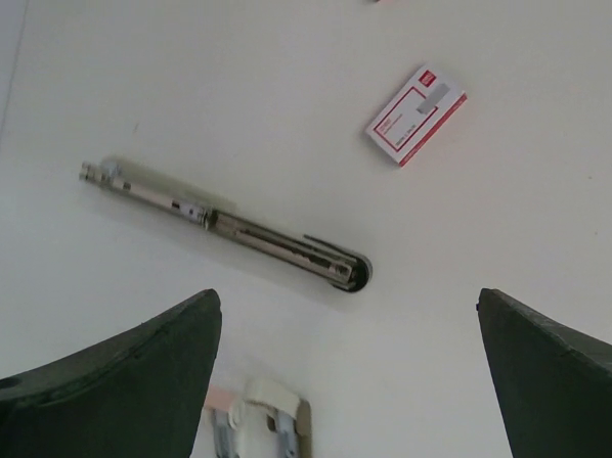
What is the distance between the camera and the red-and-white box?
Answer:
324 mm
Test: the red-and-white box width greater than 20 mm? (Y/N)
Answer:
Y
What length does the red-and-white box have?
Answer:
69 mm
